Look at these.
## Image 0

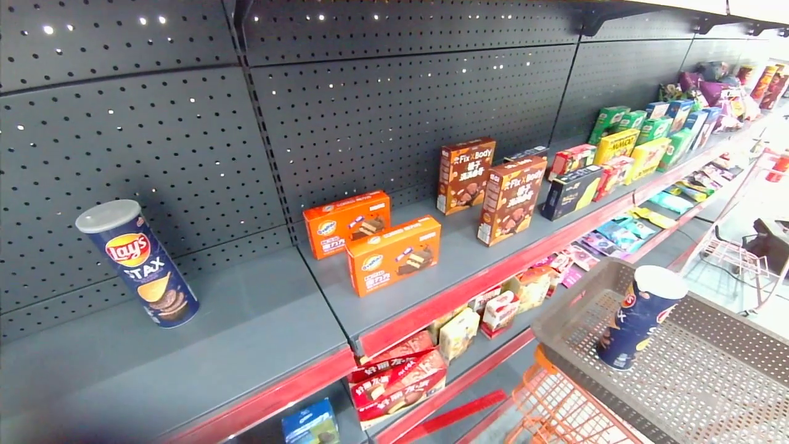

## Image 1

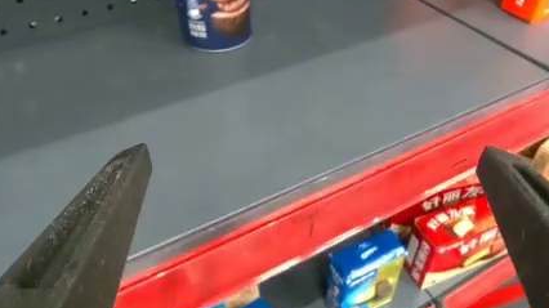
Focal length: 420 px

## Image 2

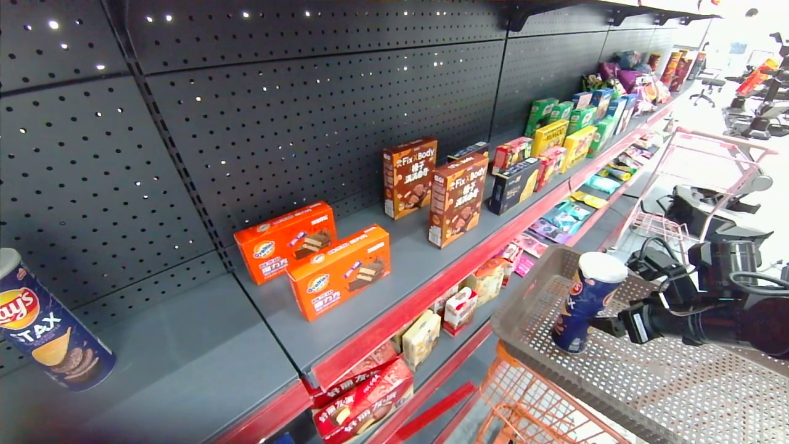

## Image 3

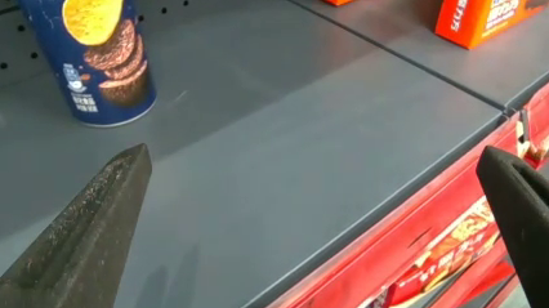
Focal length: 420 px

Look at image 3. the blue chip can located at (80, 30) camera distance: 27.5 cm
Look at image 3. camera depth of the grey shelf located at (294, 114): 32.7 cm
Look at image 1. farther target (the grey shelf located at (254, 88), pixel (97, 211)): The grey shelf located at (254, 88)
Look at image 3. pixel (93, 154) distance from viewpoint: 29.8 cm
